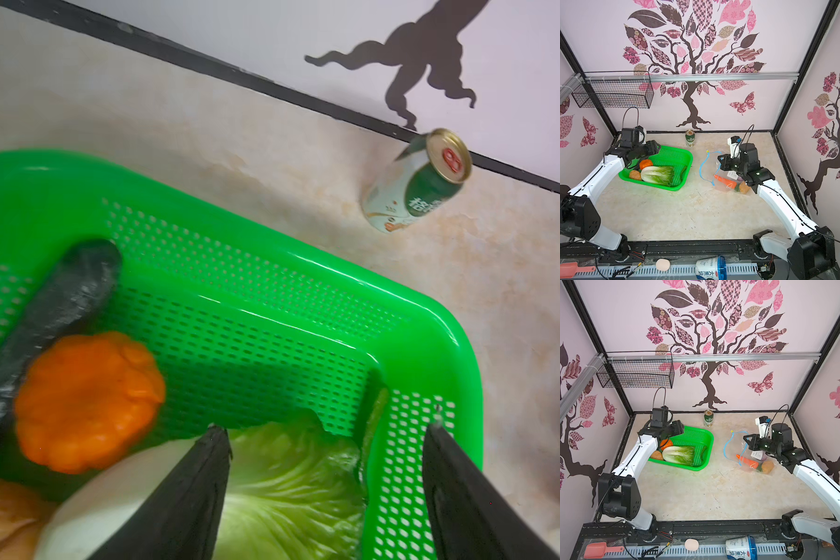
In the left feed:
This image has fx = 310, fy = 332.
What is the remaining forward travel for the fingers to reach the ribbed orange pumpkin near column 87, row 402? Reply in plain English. It's 0.07 meters.
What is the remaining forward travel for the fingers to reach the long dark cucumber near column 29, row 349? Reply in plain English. It's 0.10 meters.
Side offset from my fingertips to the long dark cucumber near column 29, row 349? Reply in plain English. 0.19 meters to the left, approximately.
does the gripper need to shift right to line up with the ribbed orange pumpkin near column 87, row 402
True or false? false
